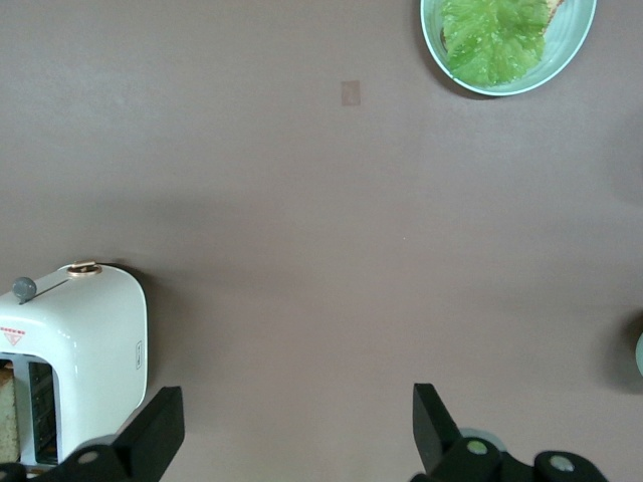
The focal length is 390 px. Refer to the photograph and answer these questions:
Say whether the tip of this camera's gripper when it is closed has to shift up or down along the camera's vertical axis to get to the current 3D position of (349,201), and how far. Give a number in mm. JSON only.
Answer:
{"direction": "up", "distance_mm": 121}

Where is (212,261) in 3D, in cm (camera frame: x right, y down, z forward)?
(-15.6, 2.3, 54.3)

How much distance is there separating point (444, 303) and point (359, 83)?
1.040 ft

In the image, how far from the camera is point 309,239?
0.53m

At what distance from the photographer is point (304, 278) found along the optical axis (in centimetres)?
54.5

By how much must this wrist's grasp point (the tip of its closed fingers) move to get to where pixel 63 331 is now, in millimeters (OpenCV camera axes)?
(-264, 29, 242)

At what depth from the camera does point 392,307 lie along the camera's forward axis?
55.2cm

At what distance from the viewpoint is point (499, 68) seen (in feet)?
1.44

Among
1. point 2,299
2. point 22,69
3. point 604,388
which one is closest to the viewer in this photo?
point 2,299

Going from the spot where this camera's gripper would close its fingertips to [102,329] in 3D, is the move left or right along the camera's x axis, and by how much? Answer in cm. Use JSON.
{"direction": "left", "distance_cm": 24.8}

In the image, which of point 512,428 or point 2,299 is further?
point 512,428

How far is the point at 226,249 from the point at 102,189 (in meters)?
0.18

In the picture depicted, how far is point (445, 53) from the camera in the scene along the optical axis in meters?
0.45

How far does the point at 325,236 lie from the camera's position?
530 millimetres

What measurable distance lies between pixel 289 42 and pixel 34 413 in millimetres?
530

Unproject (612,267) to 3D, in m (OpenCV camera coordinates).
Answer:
(0.395, 0.031, 0.529)

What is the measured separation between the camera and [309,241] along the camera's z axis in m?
0.53

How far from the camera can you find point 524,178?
50.5 centimetres

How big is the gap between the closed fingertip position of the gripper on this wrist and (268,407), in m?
0.48

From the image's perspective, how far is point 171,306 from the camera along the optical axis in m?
0.56

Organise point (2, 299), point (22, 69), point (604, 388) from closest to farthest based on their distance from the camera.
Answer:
point (2, 299)
point (22, 69)
point (604, 388)

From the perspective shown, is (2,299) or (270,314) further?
(270,314)

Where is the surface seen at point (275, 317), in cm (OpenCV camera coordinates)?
(-7.0, 10.4, 56.1)

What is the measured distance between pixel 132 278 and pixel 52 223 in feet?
0.45

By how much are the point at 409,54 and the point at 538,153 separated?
207 millimetres

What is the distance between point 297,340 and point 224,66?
382mm
